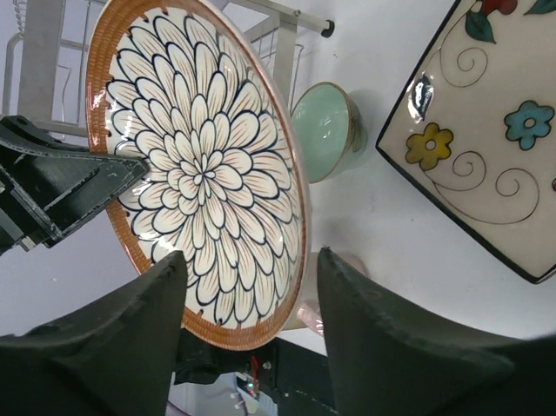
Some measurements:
As seen from the wrist camera, should the dish rack at x=45, y=73 be pushed left or right so that it lines up with the gripper? Answer: right
What is the depth of the dish rack at x=45, y=73 relative to the petal-pattern plate at x=185, y=105, as seen from the camera: farther or closer? Answer: farther
Moving the petal-pattern plate at x=185, y=105 horizontally to reach the dish rack at x=45, y=73: right or left? Answer: left
